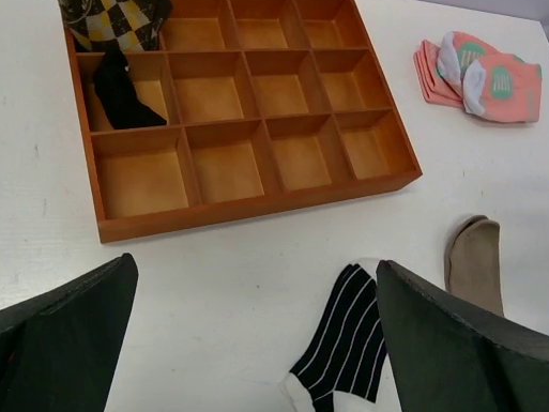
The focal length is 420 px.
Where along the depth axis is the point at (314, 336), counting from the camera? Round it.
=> 16in
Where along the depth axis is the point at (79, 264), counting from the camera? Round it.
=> 15in
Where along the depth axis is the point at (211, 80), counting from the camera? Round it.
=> 19in
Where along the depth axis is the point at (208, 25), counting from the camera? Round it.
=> 20in
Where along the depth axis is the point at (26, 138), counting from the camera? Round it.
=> 15in
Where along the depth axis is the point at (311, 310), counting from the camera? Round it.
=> 17in
